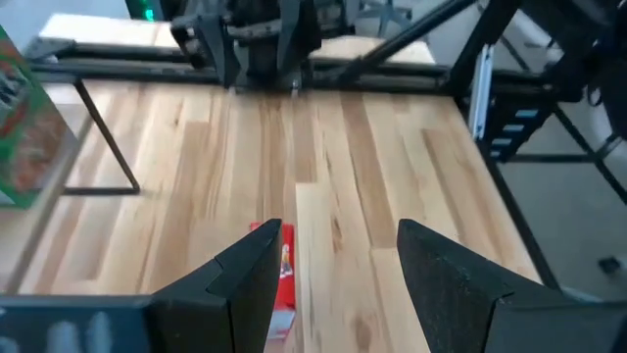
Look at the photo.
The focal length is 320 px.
How far apart are the fingertips and the green cereal box located at (35, 132) in centimetres? Just the number.
24.9

